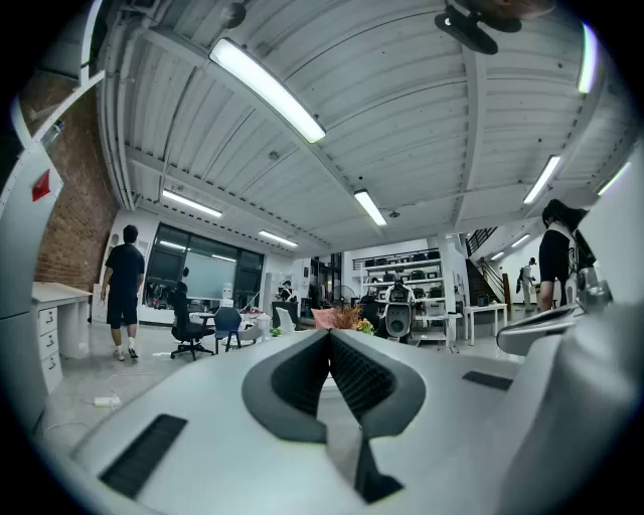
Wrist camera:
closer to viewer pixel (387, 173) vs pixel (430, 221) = Pixel (387, 173)
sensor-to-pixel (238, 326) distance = 7.0 ft
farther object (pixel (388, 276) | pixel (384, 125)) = Pixel (388, 276)
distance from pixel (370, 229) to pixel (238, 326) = 11.9 ft
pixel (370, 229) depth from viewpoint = 12.7 ft
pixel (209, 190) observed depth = 7.1 ft
